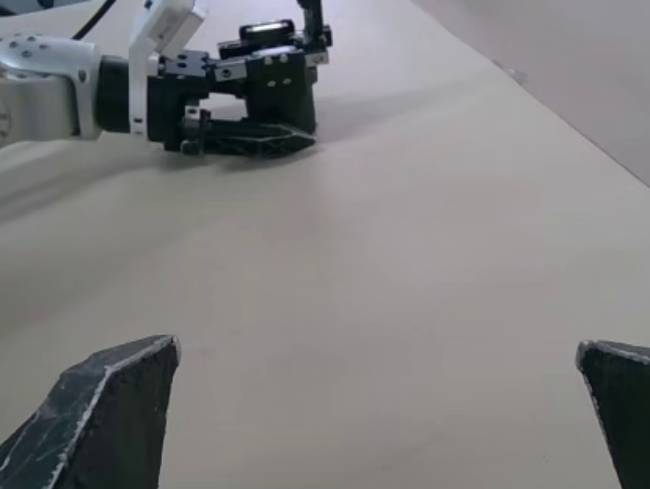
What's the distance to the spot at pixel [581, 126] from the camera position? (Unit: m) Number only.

0.419

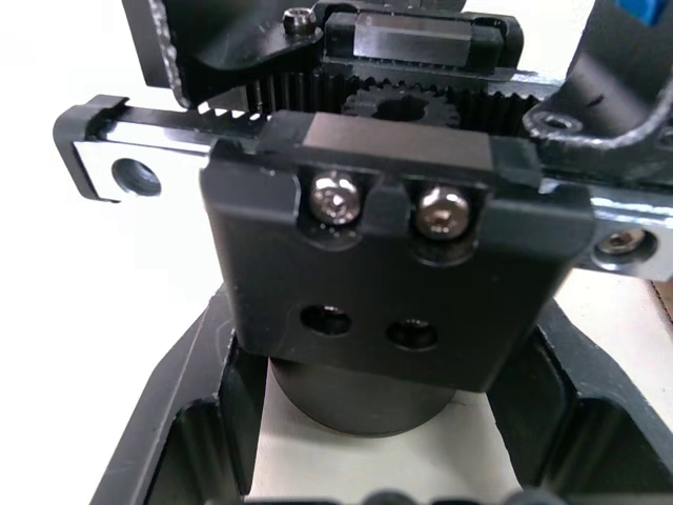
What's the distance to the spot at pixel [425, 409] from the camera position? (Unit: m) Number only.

0.085

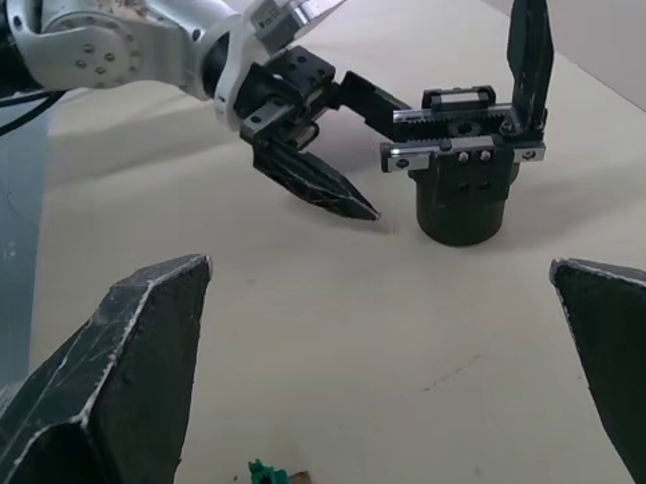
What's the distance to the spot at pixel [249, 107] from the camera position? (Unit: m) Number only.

0.289

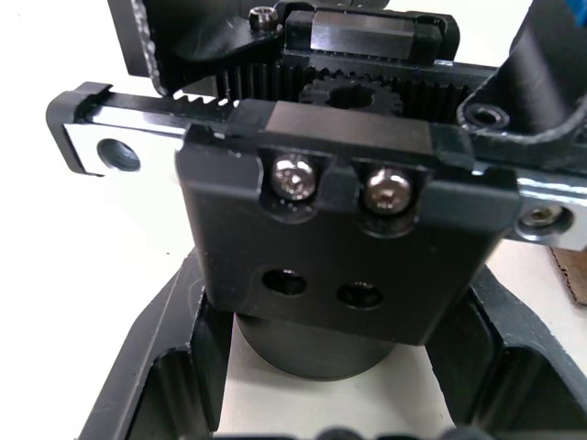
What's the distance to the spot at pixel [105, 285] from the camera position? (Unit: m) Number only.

0.105

